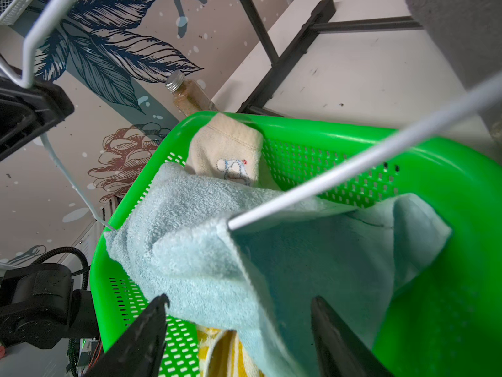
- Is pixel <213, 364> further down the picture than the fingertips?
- yes
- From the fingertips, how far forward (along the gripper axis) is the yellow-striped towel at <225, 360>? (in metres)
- 0.04 metres
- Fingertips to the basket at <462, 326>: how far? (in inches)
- 5 inches
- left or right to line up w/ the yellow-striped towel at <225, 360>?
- left
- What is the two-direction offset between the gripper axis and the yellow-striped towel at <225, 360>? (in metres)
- left by 0.01 metres; down by 0.12 metres
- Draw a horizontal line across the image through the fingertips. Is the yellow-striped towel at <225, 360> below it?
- yes
